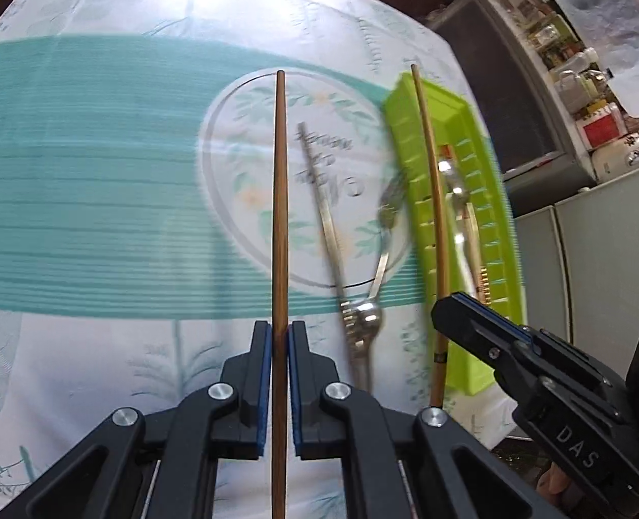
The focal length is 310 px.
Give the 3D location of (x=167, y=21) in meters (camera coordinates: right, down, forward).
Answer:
(-0.131, -0.216, 0.197)

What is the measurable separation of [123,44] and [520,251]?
804mm

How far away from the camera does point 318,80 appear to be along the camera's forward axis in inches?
10.33

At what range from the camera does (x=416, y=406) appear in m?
0.244

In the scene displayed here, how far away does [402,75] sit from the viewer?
0.256 meters

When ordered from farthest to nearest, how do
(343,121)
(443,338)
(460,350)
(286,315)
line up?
(343,121) > (460,350) > (443,338) > (286,315)

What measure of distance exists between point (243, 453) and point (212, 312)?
123 millimetres

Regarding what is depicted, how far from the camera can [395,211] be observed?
266mm

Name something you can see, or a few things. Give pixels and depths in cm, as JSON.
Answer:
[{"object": "dark brown chopstick", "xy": [279, 210], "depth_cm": 13.5}]

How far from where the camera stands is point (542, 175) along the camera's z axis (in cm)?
57.2

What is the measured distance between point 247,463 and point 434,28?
3.635ft

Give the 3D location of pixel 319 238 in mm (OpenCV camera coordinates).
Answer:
(0, -15, 226)

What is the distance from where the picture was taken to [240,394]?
3.14 inches

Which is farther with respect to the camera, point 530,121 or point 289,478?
point 530,121

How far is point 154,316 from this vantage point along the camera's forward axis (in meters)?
0.162

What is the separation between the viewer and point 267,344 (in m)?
0.106

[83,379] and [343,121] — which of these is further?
[343,121]
